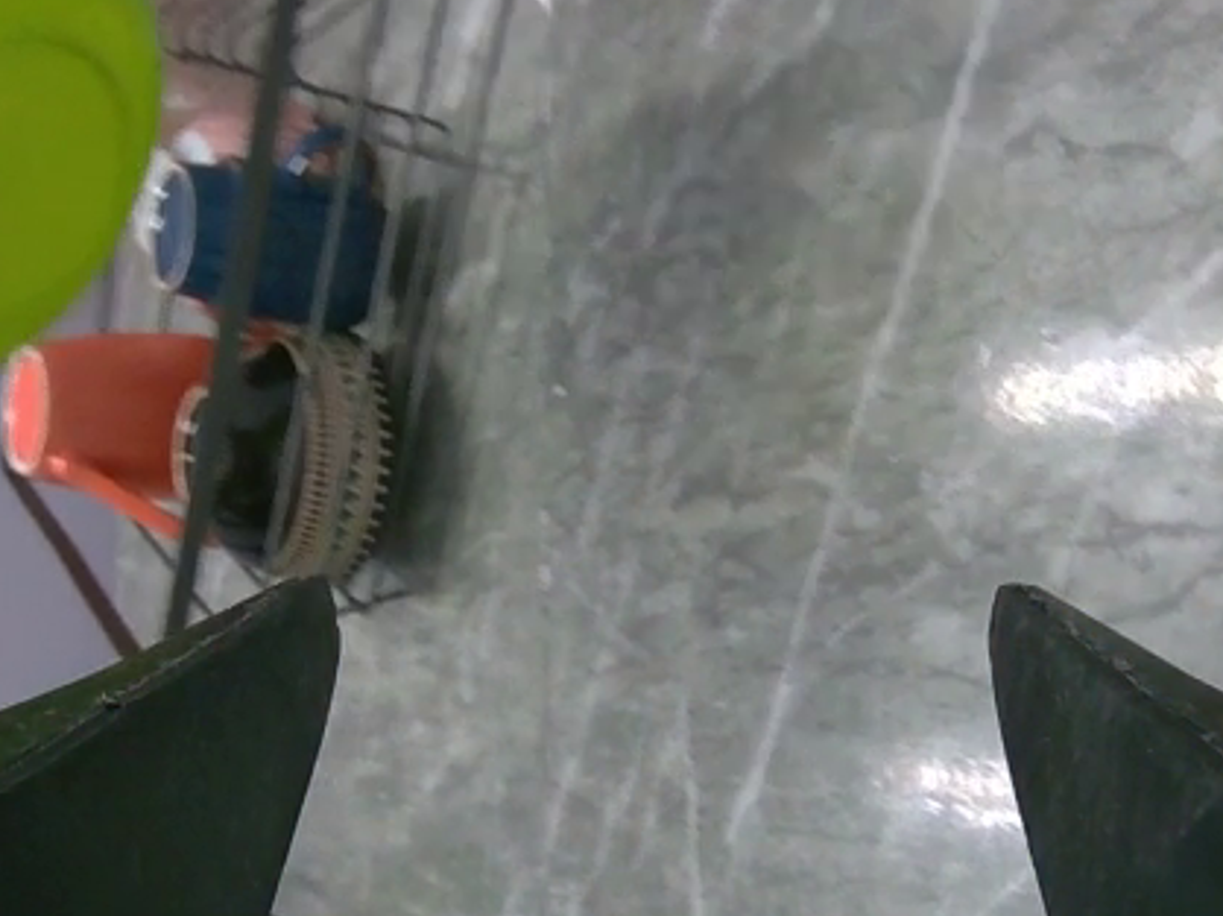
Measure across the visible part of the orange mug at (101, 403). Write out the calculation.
Real size: about 7.4 cm
Opposite edges: (85, 492), (115, 331)
Size in pixels = sqrt((115 - 85)^2 + (492 - 331)^2) = 164 px
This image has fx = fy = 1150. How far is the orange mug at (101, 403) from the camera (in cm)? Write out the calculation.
Depth = focal length * real size / size in pixels = 1150 * 7.4 / 164 = 51.9 cm
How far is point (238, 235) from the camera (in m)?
0.381
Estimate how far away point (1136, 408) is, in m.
0.272
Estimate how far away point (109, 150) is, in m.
0.309
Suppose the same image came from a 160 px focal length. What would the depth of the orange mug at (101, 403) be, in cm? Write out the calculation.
Depth = focal length * real size / size in pixels = 160 * 7.4 / 164 = 7.2 cm
